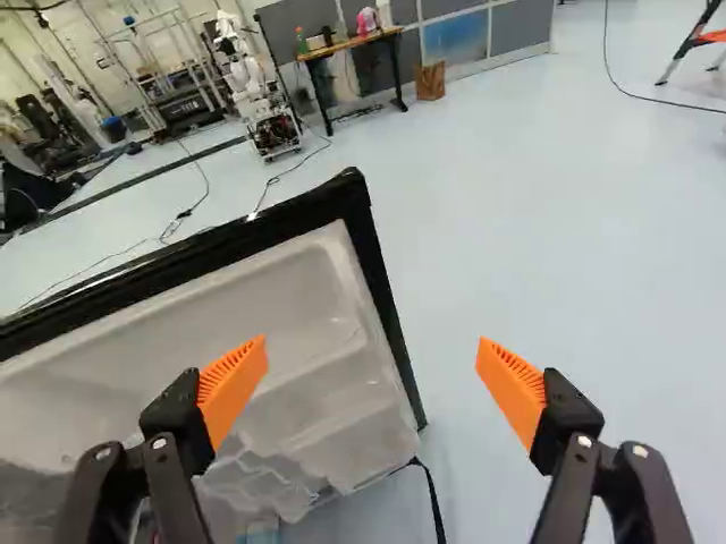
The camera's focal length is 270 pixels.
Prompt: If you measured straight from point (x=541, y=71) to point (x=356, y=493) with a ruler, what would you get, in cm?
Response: About 428.5 cm.

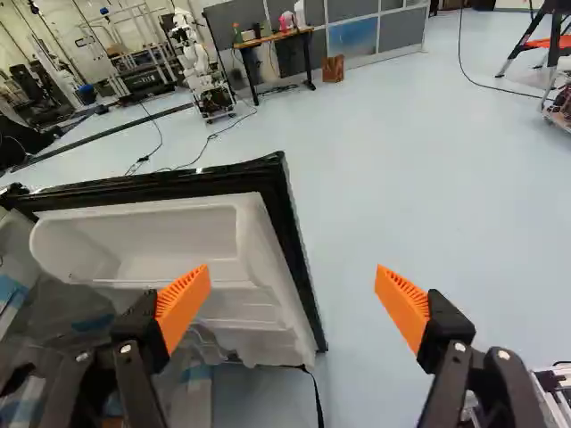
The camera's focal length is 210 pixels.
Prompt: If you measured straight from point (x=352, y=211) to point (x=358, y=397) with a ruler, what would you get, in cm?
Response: About 92.3 cm.

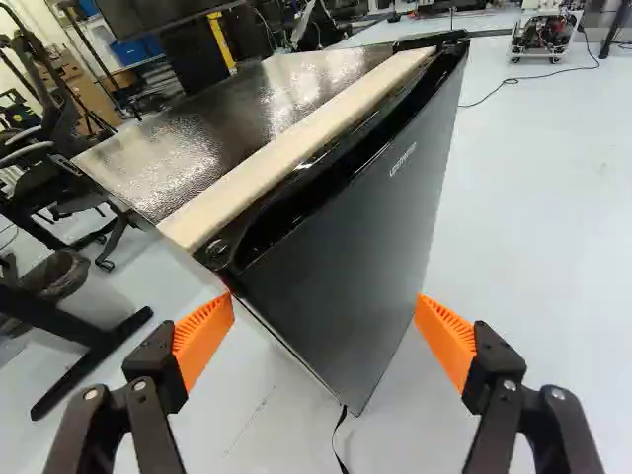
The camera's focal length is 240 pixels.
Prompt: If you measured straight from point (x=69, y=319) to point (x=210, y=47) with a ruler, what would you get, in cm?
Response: About 363.2 cm.

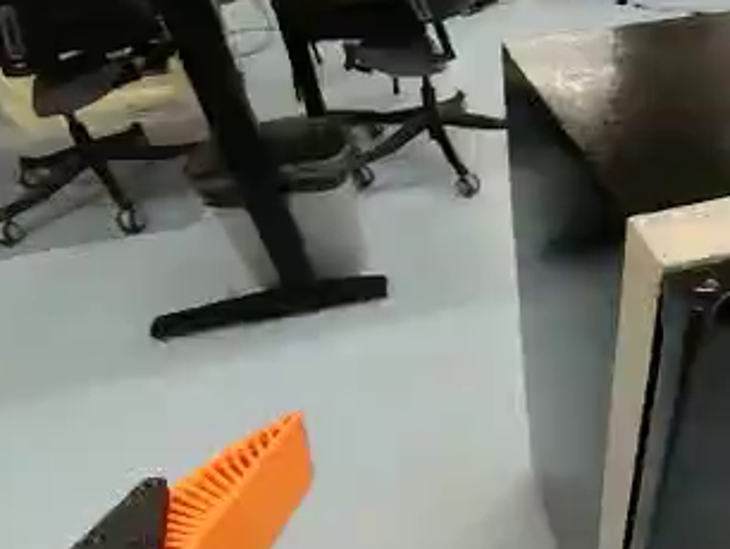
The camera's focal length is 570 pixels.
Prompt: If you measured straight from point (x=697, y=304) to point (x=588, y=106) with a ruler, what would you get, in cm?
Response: About 23.0 cm.

